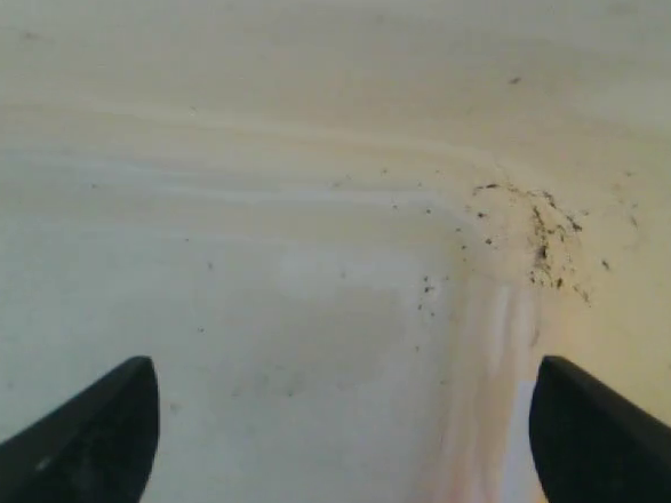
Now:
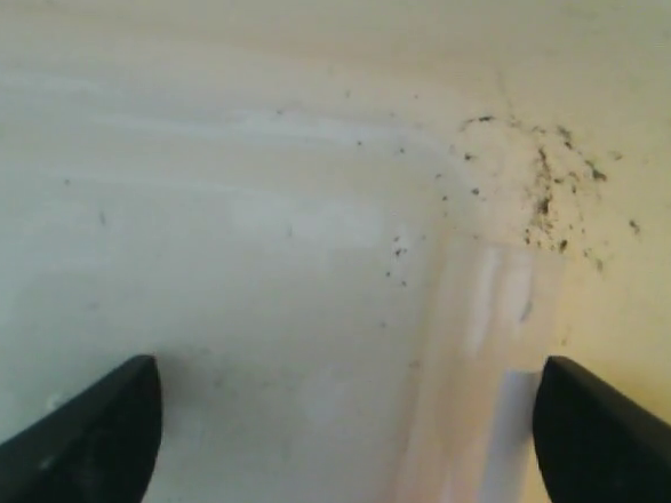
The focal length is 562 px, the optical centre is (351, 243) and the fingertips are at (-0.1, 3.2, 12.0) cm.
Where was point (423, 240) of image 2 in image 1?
[447, 280]
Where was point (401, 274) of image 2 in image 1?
[431, 308]
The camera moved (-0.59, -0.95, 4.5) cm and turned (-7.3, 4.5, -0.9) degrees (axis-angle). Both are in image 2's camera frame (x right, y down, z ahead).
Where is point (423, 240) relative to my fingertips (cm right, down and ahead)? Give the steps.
Match in image 1: (447, 280)
Lens distortion: small
With the camera's turn undone = (447, 280) rotated by (7.3, -4.5, 0.9) degrees = (402, 209)
Shift in y = 209 - 240 = -31 px
Pixels from centre = 209 - 243 = -34 px
Depth = (focal length * move down - pixels from centre * move ahead) / shift = (562 * (-0.95) - (-34) * 4.5) / (-31) = (-533.9 - (-153)) / (-31) = -380.9 / (-31) = 12.3 cm
Right of the camera = (x - centre x) * depth / focal length = (423 - 351) * 12.3 / 562 = 1.6 cm
Down from the camera = (y - centre y) * depth / focal length = (240 - 243) * 12.3 / 562 = -0.1 cm
Offset = (right, down, depth) - fingertips = (1.6, -0.1, 12.3) - (-0.1, 3.2, 12.0) = (1.7, -3.3, 0.3) cm
Between the fingers? no
